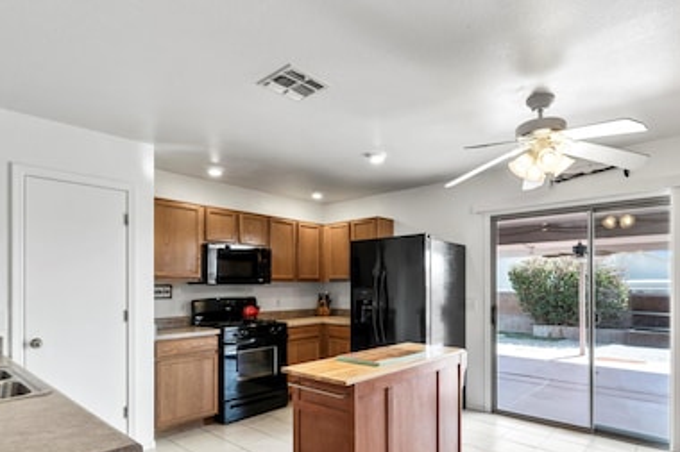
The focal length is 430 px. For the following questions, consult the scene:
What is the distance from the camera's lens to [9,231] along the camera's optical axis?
292 centimetres

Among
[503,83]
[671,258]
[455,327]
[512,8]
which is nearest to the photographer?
[512,8]

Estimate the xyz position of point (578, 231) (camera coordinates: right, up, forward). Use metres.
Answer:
(2.20, -0.07, 3.75)

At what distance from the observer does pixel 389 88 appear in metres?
2.55

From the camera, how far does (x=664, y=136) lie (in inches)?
126

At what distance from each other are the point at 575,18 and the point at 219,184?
383 centimetres

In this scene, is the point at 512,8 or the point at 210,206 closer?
the point at 512,8

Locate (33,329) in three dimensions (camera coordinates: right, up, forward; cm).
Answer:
(-203, -72, 294)

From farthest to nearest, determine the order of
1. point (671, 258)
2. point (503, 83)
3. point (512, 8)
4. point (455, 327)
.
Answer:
1. point (455, 327)
2. point (671, 258)
3. point (503, 83)
4. point (512, 8)

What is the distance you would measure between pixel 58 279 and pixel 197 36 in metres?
2.04

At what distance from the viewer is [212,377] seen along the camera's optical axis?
12.8 ft

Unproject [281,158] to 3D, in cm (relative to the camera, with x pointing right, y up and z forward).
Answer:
(-49, 56, 390)

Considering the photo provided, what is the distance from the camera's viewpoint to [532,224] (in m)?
4.13

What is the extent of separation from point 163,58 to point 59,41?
44 centimetres

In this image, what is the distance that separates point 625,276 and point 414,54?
2.76m

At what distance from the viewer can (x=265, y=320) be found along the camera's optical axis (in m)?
4.68

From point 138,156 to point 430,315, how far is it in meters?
2.78

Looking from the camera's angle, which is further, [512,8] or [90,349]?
[90,349]

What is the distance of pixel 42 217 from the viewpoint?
3065mm

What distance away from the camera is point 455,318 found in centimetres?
416

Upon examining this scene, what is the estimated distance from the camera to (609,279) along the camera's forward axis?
11.6 feet

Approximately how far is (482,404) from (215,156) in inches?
138

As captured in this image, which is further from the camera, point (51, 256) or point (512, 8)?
point (51, 256)
